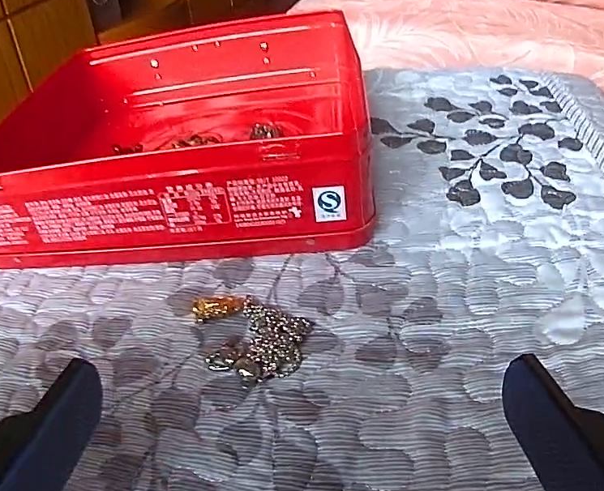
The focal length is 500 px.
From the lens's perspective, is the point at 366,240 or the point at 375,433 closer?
the point at 375,433

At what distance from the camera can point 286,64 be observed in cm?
41.7

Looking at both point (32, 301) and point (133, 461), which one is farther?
point (32, 301)

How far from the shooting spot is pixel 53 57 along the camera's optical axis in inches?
61.90

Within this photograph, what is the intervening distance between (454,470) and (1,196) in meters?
0.259

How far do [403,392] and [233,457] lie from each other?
0.233 feet

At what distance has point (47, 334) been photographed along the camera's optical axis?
23.4 centimetres

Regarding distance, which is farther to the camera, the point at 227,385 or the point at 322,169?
the point at 322,169

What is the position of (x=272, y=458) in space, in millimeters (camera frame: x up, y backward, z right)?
(-80, -176, -11)

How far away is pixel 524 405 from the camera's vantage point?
0.096 meters

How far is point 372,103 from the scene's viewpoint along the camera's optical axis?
38.9cm

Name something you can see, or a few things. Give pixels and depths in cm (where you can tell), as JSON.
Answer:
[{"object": "quilted cover", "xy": [464, 314], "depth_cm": 21.5}, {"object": "red tin", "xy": [181, 144]}, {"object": "chain necklace", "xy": [258, 339]}]

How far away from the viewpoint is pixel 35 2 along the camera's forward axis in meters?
1.425

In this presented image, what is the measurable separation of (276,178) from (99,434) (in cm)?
14.1

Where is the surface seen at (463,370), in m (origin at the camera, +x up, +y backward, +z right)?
(-0.052, -0.194, 0.066)

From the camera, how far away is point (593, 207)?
0.844 ft

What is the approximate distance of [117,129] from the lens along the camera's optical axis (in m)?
0.420

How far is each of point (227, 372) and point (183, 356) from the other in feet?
0.076
